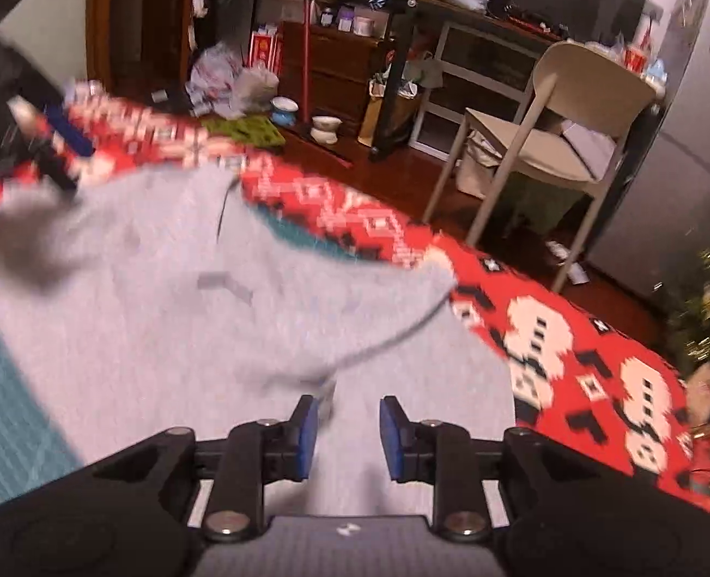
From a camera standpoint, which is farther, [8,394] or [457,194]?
[457,194]

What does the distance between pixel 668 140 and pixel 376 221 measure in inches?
49.24

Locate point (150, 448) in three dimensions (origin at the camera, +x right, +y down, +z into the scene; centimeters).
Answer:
(-4.5, 3.4, 7.5)

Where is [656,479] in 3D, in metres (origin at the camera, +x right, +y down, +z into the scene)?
(0.242, 0.147, 0.228)

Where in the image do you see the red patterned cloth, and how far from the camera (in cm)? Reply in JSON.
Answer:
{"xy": [553, 339], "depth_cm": 32.4}

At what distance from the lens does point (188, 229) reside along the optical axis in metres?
0.316

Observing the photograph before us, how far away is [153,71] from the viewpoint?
2.098 metres

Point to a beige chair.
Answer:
(542,132)

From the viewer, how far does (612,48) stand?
46.32 inches

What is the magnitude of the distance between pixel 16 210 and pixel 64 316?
18.4cm

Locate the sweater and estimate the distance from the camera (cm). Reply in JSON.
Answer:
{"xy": [156, 307], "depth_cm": 26.1}

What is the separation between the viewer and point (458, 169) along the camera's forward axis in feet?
5.357

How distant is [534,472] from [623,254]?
1.558 m

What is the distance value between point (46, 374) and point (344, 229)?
0.926 feet

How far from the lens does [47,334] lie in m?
0.221

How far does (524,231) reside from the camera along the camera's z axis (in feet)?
4.777

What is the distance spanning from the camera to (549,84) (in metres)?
0.717

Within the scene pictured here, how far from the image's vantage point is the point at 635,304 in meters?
1.304

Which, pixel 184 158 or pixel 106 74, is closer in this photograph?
pixel 184 158

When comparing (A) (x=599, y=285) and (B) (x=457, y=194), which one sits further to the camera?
(B) (x=457, y=194)
